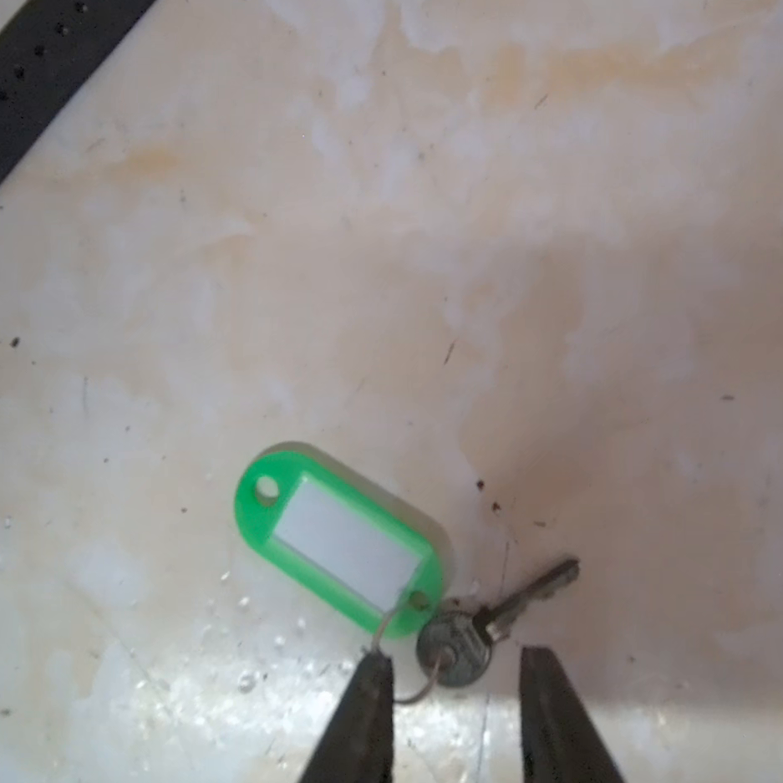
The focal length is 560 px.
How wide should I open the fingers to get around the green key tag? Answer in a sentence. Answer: That'd be about 2.3 centimeters.
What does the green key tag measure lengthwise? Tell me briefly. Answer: Best guess, 4.9 centimeters.
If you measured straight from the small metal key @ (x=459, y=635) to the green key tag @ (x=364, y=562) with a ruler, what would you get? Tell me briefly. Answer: Somewhere around 2.4 centimeters.
